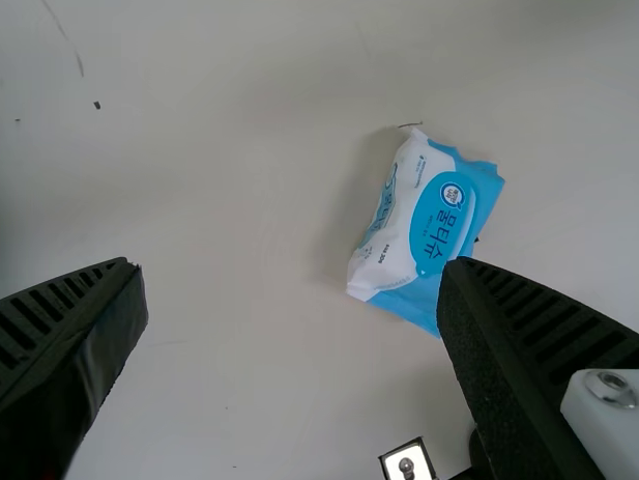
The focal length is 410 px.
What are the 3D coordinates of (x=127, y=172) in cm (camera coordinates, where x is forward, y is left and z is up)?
(31.4, 15.0, 5.3)

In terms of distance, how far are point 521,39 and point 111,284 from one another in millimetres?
412

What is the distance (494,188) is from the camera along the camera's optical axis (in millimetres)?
300

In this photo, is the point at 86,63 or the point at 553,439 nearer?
the point at 553,439

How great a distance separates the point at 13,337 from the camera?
3.18 inches

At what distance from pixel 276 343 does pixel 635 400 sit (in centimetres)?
27.3

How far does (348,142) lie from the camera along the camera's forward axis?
34.0 cm

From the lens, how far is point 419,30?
360 mm

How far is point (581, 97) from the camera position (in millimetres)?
373

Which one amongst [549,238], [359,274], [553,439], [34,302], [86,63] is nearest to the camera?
[553,439]

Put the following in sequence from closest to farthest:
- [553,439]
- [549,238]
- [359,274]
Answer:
[553,439], [359,274], [549,238]

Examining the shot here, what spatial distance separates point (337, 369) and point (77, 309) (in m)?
0.253

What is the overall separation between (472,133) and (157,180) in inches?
10.66

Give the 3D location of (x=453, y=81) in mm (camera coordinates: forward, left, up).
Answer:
(359, -120, 142)

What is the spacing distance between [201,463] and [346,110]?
0.300 m

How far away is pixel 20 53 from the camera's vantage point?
31.3 centimetres

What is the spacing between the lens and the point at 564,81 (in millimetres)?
373

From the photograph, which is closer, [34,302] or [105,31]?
[34,302]

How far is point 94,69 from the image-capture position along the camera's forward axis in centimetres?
31.9

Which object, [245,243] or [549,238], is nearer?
[245,243]

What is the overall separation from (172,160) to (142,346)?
145 mm

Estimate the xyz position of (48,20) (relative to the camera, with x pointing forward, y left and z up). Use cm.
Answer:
(31.9, 21.8, 17.7)

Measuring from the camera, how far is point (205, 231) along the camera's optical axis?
317mm
